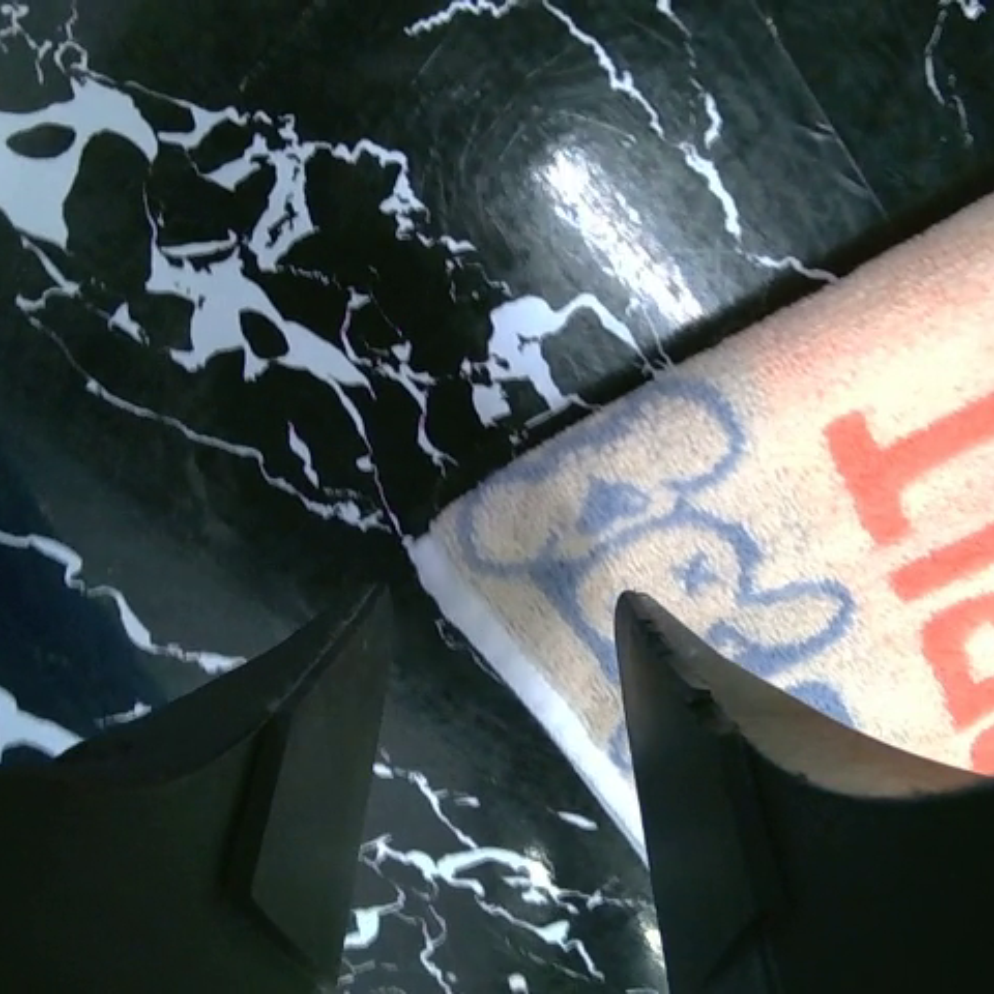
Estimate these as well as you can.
forward gap from the jaw tips along the gripper's axis to the towel at (897, 495) = 0.8 inches.
left or right from the gripper to the towel at (897, 495) = Right.
